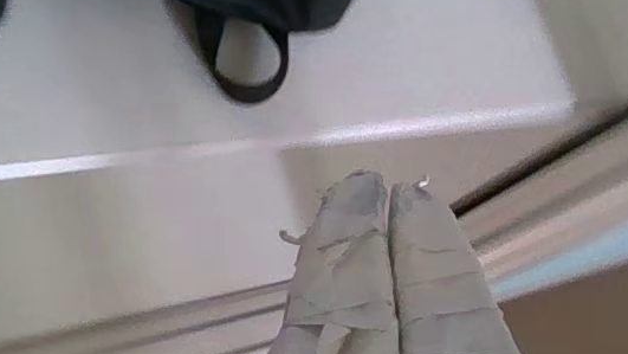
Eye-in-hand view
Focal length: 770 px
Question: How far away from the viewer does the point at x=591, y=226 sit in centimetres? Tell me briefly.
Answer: Maybe 66.0 cm.

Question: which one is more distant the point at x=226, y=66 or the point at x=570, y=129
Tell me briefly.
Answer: The farther one is the point at x=570, y=129.

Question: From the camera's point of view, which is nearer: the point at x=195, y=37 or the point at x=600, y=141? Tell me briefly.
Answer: I'd say the point at x=195, y=37.

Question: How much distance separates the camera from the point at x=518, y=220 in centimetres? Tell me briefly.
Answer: Approximately 72.2 cm.

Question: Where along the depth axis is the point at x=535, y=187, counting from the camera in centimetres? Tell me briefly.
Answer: Depth: 71.3 cm.

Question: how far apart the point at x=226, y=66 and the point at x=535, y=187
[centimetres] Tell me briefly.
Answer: Close to 34.7 cm.

